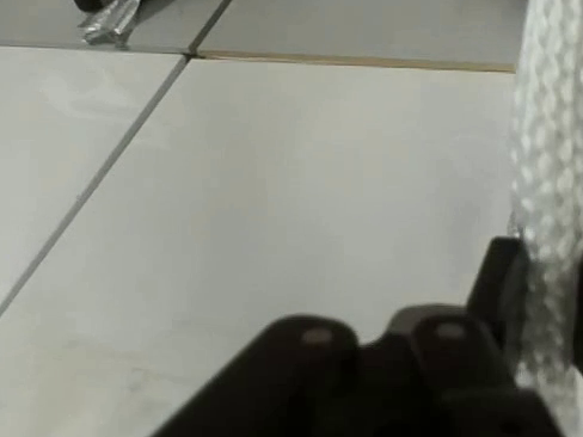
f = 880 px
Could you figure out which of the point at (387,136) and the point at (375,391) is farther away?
the point at (387,136)
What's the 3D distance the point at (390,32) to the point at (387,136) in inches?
4.1 in
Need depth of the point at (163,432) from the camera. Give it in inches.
4.2 in
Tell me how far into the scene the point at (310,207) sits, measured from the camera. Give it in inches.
18.7 in
